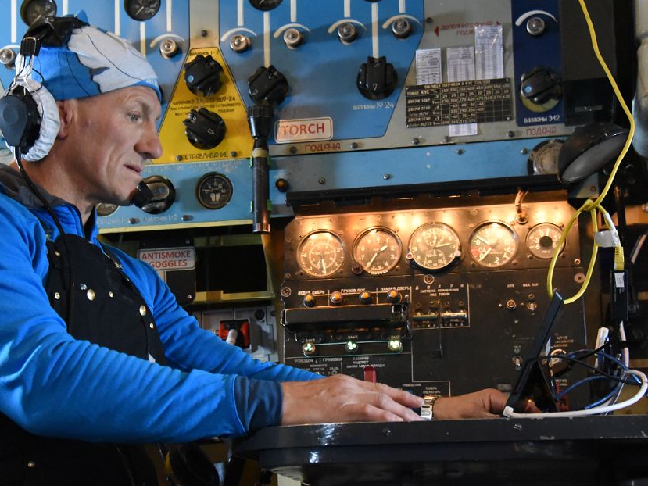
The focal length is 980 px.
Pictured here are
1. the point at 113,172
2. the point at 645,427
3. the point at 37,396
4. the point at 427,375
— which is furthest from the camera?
the point at 427,375

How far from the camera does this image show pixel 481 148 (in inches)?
104

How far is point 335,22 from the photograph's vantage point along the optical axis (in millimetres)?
2808

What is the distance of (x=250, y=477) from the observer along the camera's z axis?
2.20 meters

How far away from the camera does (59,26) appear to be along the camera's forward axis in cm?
202

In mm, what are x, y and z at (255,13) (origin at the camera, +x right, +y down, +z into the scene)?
(-203, -675, 2872)

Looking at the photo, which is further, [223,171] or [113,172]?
[223,171]

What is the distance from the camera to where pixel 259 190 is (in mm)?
2672

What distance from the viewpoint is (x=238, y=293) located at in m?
2.83

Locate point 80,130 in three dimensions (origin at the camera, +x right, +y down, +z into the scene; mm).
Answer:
(-515, -238, 2049)

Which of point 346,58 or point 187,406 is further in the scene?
point 346,58

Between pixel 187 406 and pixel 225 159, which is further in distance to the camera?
pixel 225 159

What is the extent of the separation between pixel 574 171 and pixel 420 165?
2.30 feet

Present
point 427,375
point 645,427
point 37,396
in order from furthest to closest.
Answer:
point 427,375, point 37,396, point 645,427

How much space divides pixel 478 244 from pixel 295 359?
0.58 meters

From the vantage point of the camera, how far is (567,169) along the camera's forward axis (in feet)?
6.63

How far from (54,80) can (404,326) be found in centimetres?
111

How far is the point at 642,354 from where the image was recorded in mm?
2766

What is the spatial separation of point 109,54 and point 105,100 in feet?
0.32

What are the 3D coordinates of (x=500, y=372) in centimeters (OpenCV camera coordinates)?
(45, 33, 251)

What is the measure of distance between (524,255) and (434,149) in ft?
1.23

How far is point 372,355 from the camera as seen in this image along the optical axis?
2593 mm

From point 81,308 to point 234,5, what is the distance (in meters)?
1.39
